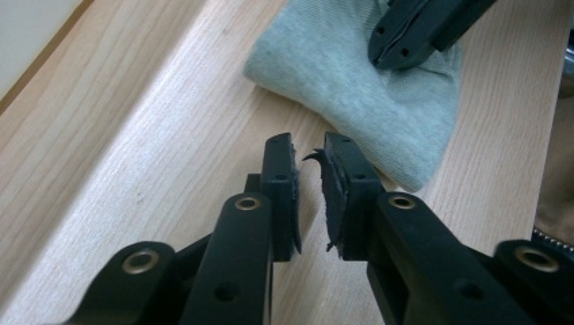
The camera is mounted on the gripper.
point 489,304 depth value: 4.5 centimeters
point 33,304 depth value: 9.7 centimeters
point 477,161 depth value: 12.9 centimeters
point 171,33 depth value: 13.0 centimeters
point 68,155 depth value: 11.1 centimeters
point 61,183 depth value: 10.8 centimeters
